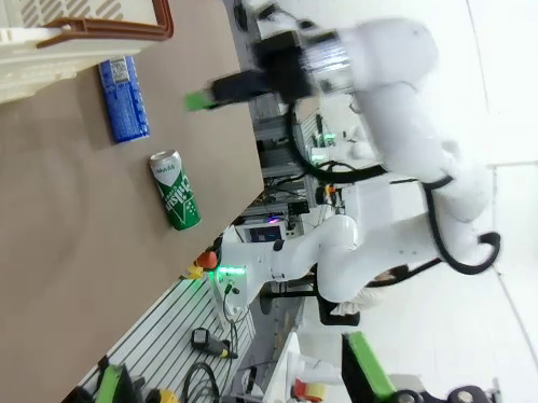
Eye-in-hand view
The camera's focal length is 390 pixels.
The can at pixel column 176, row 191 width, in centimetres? 5.0
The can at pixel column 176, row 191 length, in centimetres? 14.0
